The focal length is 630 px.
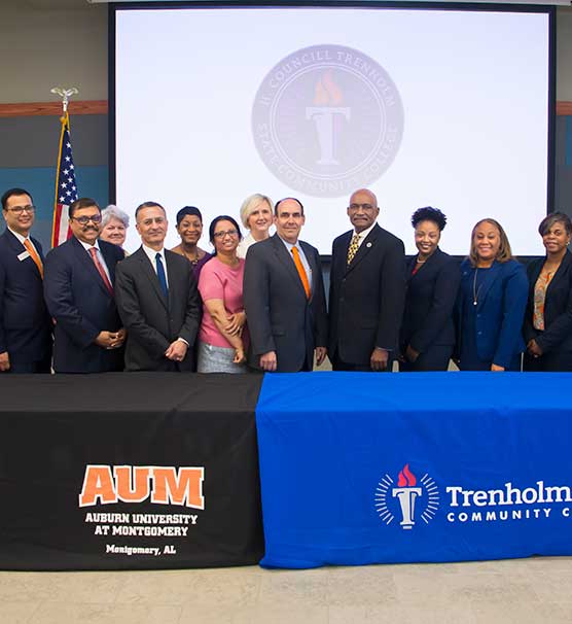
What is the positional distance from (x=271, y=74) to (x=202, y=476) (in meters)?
3.66

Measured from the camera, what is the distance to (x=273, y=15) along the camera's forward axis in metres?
4.81

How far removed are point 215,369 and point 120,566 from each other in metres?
1.05

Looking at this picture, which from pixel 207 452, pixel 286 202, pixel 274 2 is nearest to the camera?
pixel 207 452

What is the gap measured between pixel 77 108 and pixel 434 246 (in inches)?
130

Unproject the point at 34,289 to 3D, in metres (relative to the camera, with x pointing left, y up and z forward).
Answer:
(1.20, 0.11, 3.02)

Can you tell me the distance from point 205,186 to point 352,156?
1170mm

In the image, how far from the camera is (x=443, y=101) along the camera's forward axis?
4.91m

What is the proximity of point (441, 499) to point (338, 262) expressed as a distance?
1.40 meters

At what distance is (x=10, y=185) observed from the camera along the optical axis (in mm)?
5145

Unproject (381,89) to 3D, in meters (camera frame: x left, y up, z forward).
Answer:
(-0.73, 1.71, 4.89)

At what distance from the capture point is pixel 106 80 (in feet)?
16.6

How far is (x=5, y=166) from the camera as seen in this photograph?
5.14 m

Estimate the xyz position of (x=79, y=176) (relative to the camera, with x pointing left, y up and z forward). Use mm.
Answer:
(1659, 1088, 5105)

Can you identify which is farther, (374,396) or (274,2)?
(274,2)

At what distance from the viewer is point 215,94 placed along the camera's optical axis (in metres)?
4.90

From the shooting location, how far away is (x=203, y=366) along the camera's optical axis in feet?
9.78

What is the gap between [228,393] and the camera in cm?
231

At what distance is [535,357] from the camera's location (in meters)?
3.27

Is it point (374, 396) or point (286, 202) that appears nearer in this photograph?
point (374, 396)

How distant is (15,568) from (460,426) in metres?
1.56

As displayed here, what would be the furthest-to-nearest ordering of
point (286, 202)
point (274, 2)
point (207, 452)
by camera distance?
point (274, 2), point (286, 202), point (207, 452)

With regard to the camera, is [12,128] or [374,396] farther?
[12,128]
